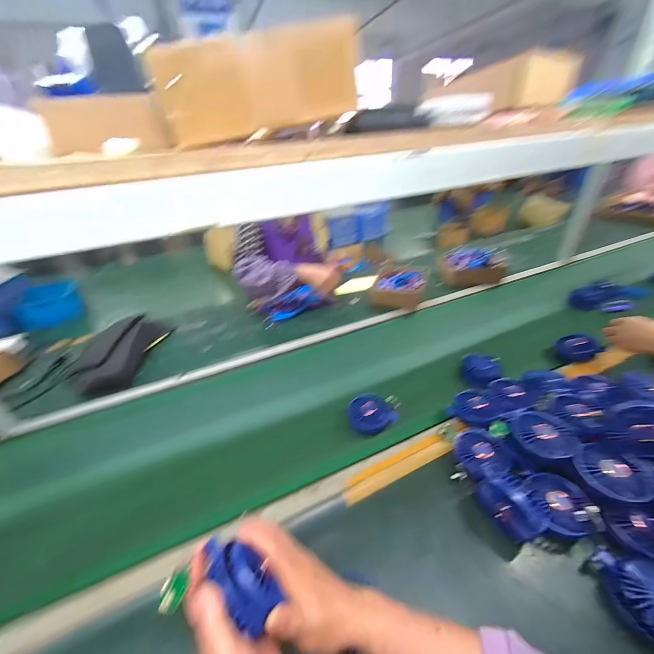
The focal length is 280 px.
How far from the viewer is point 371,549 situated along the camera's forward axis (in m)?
0.44

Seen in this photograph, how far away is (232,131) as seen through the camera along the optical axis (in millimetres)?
280

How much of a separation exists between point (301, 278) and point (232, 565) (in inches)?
32.32

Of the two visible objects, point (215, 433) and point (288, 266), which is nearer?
point (215, 433)

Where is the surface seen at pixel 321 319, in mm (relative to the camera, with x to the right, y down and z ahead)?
(-20, -28, 1062)

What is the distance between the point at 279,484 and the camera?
669mm

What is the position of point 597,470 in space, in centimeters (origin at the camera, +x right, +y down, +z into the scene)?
(41.3, 21.9, 42.9)

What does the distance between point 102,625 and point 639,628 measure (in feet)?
2.44

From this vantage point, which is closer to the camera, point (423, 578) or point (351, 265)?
point (423, 578)

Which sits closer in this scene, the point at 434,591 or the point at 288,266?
the point at 434,591

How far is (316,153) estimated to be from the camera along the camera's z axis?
26.4cm

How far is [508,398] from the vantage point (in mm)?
595

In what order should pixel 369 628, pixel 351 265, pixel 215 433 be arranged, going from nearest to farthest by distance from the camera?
pixel 369 628, pixel 215 433, pixel 351 265

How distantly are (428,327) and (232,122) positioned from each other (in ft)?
4.13

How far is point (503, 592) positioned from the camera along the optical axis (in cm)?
41.5

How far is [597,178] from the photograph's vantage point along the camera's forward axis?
1.05 metres

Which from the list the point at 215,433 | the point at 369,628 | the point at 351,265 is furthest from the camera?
the point at 351,265

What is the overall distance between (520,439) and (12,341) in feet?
4.33

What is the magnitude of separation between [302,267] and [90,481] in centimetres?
76.3

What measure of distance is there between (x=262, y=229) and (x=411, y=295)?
1.996 feet

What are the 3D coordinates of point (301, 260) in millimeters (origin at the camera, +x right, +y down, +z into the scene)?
(-110, -286, 1198)

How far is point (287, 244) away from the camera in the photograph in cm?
115.2

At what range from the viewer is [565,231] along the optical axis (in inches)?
48.56
